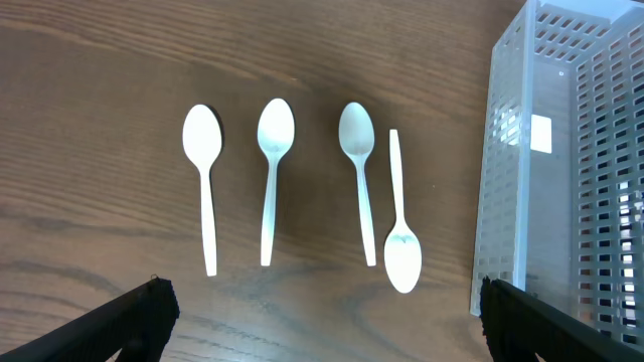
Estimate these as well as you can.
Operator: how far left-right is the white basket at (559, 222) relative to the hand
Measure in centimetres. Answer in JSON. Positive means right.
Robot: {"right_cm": 25.1}
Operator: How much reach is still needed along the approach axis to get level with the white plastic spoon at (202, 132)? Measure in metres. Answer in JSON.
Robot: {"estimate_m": 0.246}
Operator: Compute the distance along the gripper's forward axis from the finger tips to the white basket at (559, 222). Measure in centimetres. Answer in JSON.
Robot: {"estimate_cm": 22.1}
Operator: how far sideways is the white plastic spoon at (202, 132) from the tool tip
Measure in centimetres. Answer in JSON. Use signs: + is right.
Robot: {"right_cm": -12.3}
